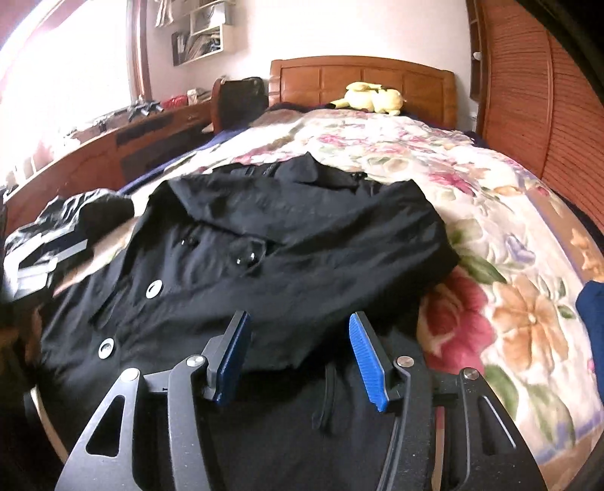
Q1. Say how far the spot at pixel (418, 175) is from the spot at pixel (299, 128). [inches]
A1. approx. 29.9 inches

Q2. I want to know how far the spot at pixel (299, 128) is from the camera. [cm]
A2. approx. 105.5 centimetres

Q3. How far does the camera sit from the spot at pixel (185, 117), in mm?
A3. approx. 1326 millimetres

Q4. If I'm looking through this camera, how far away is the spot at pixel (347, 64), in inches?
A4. approx. 50.6 inches

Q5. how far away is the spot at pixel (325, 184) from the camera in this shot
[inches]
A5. approx. 16.4 inches

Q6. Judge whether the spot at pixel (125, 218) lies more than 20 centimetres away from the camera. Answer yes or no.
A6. yes

